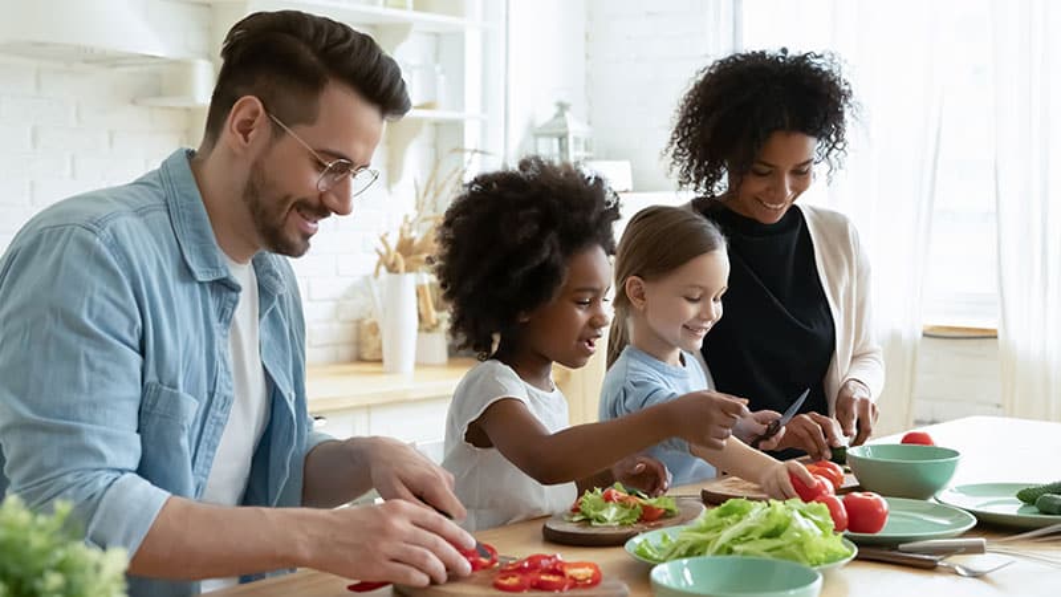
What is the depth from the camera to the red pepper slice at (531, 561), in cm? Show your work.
Opposite edges: (503, 565), (561, 561)
Physical span across the line of sight ≈ 6.7 cm
Span in pixels = sqrt((561 - 503)^2 + (565 - 561)^2) = 58 px
Focal length ≈ 1320 px
Depth = focal length * physical span / span in pixels = 1320 * 6.7 / 58 = 152.5 cm
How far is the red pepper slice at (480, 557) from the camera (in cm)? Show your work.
Opposite edges: (470, 566), (496, 551)
Physical span across the line of sight ≈ 3.6 cm
Span in pixels = sqrt((496 - 470)^2 + (566 - 551)^2) = 30 px
Depth = focal length * physical span / span in pixels = 1320 * 3.6 / 30 = 158.4 cm
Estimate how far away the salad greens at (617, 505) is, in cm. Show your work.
Opposite edges: (570, 509), (678, 509)
Physical span across the line of sight ≈ 15.3 cm
Span in pixels = 678 - 570 = 108 px
Depth = focal length * physical span / span in pixels = 1320 * 15.3 / 108 = 187.0 cm
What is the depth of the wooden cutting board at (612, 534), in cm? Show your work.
Opposite edges: (542, 537), (701, 513)
Physical span across the line of sight ≈ 21.9 cm
Span in pixels = sqrt((701 - 542)^2 + (537 - 513)^2) = 161 px
Depth = focal length * physical span / span in pixels = 1320 * 21.9 / 161 = 179.6 cm
